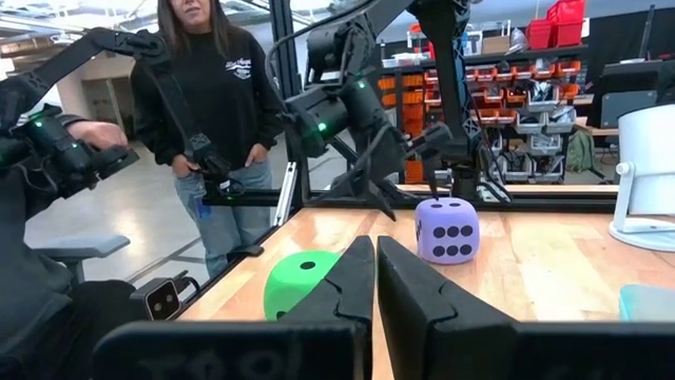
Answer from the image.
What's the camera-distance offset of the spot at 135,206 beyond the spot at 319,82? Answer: The spot at 135,206 is farther by 3.18 metres.
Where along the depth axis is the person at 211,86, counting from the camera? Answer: The depth is 1.13 metres.
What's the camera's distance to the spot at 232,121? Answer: Looks like 1.17 metres.
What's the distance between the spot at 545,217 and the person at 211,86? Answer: About 1.03 metres.
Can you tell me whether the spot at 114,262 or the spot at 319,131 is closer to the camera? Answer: The spot at 319,131 is closer to the camera.
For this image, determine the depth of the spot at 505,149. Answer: I'd estimate 2.13 metres.
